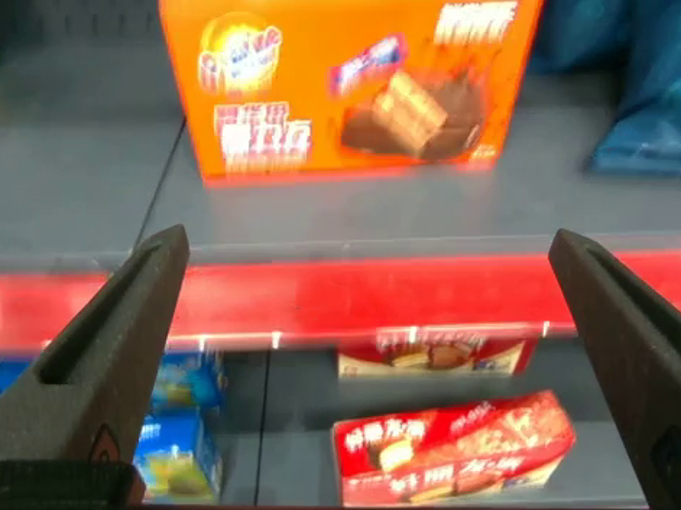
In terms of distance to the camera, between the spot at [505, 143] and the spot at [194, 233] the larger belongs to the spot at [505, 143].
The distance from the camera to the spot at [376, 295] is 24.5 centimetres.
The depth of the spot at [288, 158] is 27.3 centimetres.
The spot at [547, 474] appears at a camera distance of 52.3 centimetres.
The spot at [256, 26] sits 22.3 centimetres from the camera.
The spot at [288, 158] lies at a distance from the spot at [194, 233] of about 7.0 centimetres.
The camera's distance to the spot at [113, 204] comes out to 26.9 centimetres.
